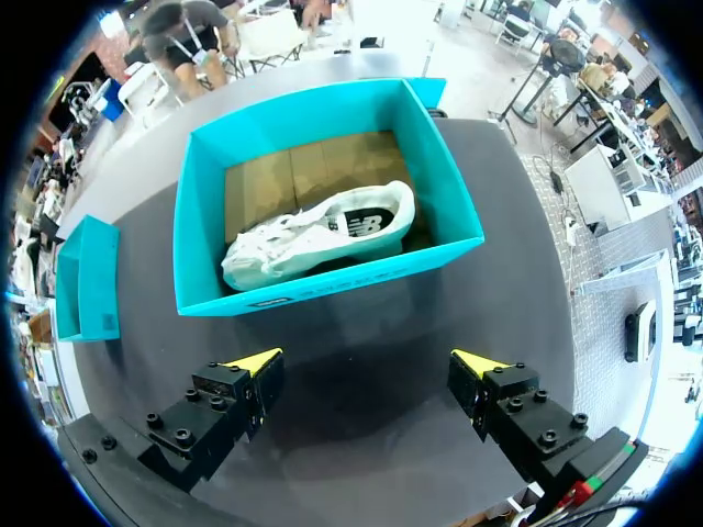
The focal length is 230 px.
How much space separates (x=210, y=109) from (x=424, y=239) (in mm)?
2035

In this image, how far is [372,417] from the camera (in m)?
0.325

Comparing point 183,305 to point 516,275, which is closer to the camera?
point 183,305

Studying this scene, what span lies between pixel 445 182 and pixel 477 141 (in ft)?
0.923

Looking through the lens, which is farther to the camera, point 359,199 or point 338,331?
point 338,331

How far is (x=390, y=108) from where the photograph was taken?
347 millimetres

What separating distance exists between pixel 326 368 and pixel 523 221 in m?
0.476

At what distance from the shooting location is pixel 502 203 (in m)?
0.406

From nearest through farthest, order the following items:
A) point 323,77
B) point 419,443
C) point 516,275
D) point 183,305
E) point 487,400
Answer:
point 487,400 < point 183,305 < point 419,443 < point 516,275 < point 323,77

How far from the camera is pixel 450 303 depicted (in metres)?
0.364

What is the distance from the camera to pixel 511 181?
0.419 m

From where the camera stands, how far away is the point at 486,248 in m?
0.385

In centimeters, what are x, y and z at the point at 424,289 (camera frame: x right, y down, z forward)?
(9.2, 3.1, 36.6)

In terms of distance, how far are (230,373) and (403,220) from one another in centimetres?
24.4

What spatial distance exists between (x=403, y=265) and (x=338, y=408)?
0.256 m

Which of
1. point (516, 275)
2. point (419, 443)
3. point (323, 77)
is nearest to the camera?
point (419, 443)

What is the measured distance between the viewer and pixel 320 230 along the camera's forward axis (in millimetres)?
261

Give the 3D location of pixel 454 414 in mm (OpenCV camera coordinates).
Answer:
(153, 256, 331)

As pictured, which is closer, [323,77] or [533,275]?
[533,275]

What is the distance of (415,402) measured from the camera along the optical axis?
333 mm

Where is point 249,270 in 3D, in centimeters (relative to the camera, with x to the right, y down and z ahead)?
(-15.8, 0.1, 28.3)

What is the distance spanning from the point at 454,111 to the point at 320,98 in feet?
5.413

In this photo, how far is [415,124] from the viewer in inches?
12.04
